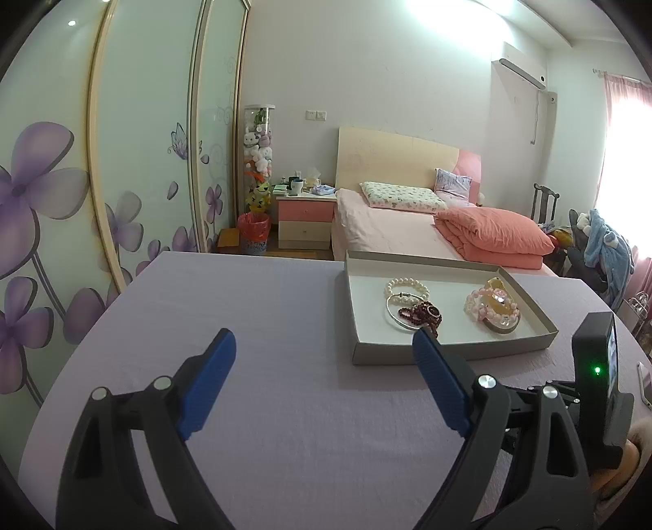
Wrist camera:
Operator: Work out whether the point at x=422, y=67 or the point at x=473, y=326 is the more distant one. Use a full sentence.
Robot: Measured from the camera, the farther of the point at x=422, y=67 and the point at x=473, y=326 is the point at x=422, y=67.
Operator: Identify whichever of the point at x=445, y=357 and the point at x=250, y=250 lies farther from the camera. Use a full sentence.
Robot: Of the point at x=445, y=357 and the point at x=250, y=250, the more distant from the viewpoint is the point at x=250, y=250.
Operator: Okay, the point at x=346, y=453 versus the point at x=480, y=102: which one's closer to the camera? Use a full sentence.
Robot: Of the point at x=346, y=453 and the point at x=480, y=102, nearest the camera position is the point at x=346, y=453.
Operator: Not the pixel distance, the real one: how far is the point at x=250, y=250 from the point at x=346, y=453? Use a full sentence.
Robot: The point at x=250, y=250 and the point at x=346, y=453 are 1.82 meters apart.
